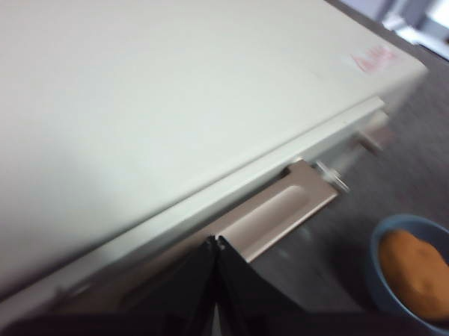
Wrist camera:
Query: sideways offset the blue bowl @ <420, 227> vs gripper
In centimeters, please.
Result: Just about 21.7 cm to the right.
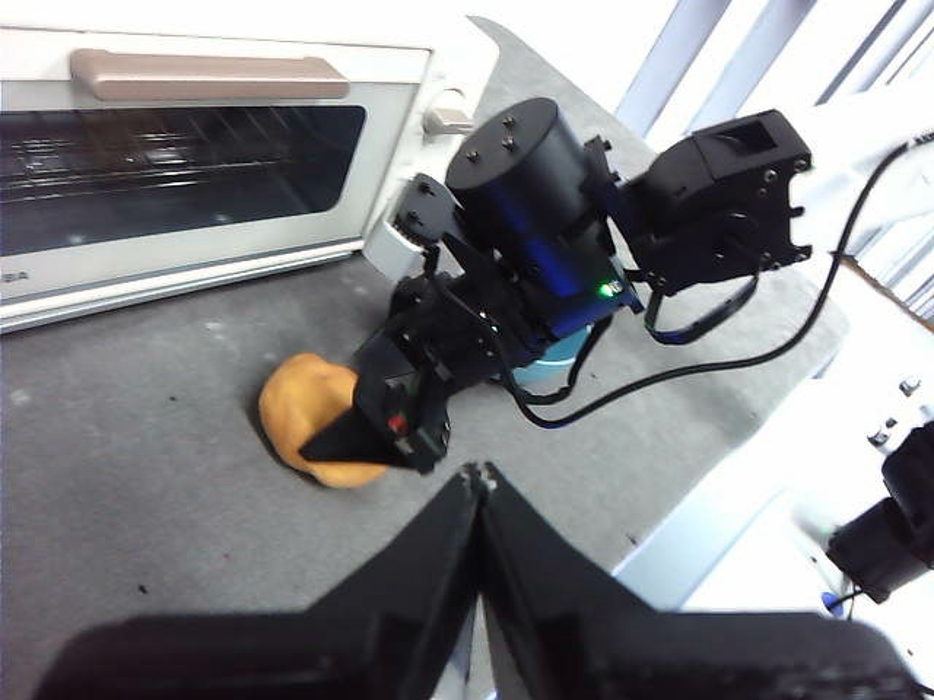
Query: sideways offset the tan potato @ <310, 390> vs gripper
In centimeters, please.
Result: Just about 10.1 cm to the left.
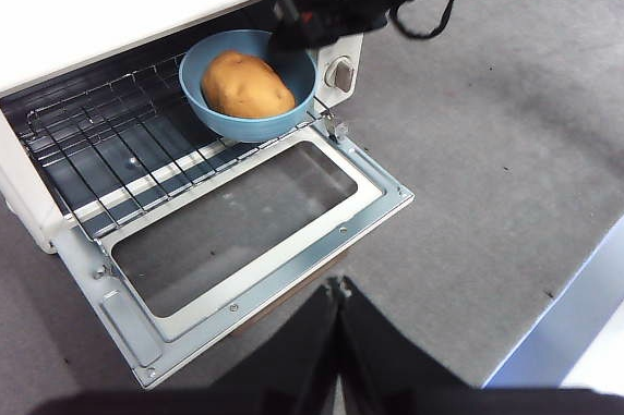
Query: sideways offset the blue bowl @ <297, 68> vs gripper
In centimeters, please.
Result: Just about 4.0 cm to the left.
